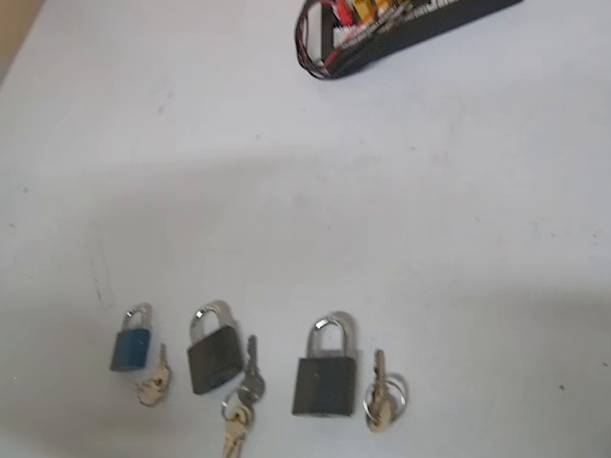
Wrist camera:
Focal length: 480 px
Which one is more distant from the lens: the blue padlock at 133,339 or the dark-bodied padlock at 327,369?
Options: the dark-bodied padlock | the blue padlock
the blue padlock
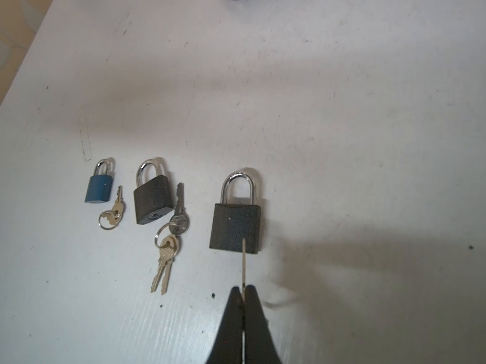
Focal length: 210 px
Which one is more distant from the lens: the thin key at 166,251 or the blue padlock at 100,182?
Options: the blue padlock | the thin key
the blue padlock
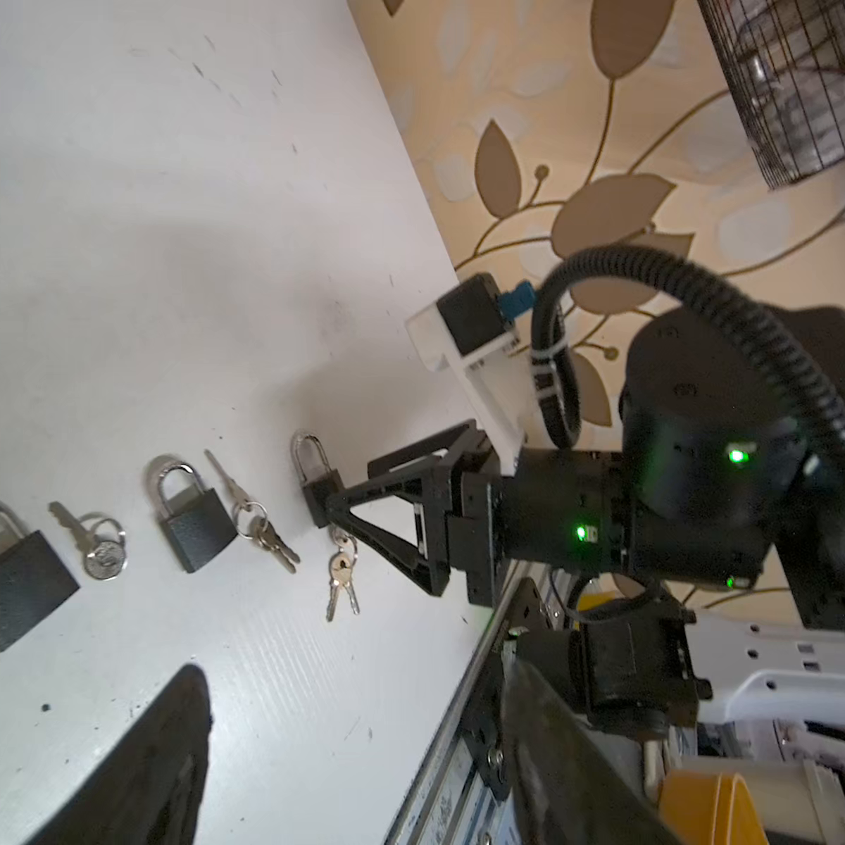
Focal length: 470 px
Which one is more distant from the lens: the small black padlock at 199,526 or the dark lock at 11,593?
Options: the small black padlock | the dark lock
the small black padlock
